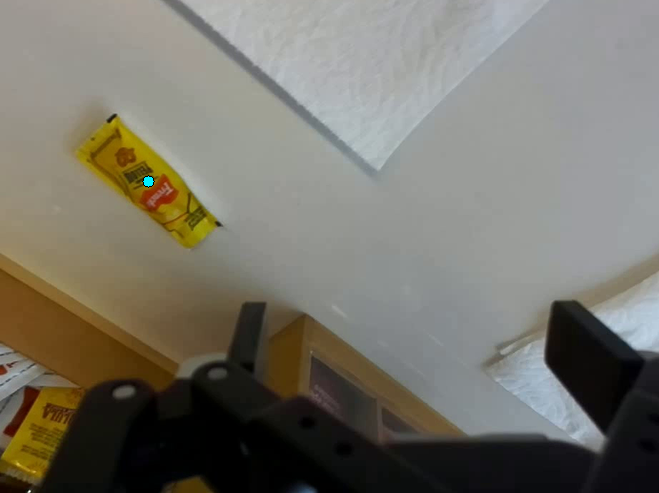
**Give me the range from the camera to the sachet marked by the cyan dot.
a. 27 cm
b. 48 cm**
a

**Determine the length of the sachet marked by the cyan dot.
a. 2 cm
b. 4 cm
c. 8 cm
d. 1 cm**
c

